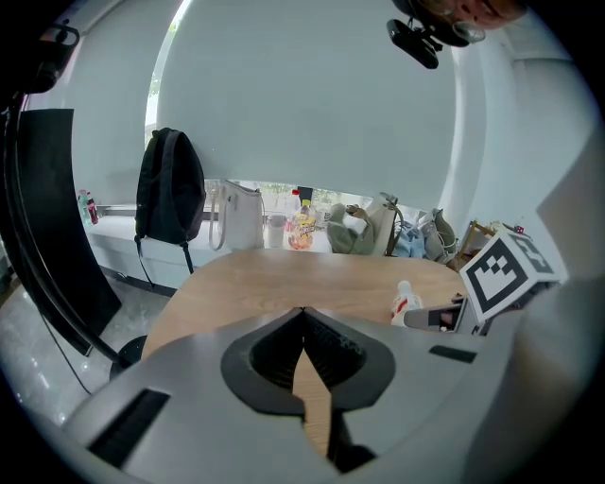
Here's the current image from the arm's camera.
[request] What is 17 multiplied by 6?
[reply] It is 102.
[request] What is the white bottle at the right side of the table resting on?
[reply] The white bottle is on the wooden table.
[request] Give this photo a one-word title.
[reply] Workspace
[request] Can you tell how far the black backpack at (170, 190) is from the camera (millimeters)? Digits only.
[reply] 383
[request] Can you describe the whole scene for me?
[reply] A wide-angle view from above a gripper shows a light wooden table in a room with pale blinds. Bags, bottles and other items are lined up along the ledge behind the table. A white box with a black-and-white square marker is on the right.
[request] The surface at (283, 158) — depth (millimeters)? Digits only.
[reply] 580
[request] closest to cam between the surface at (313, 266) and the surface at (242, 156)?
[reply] surface at (313, 266)
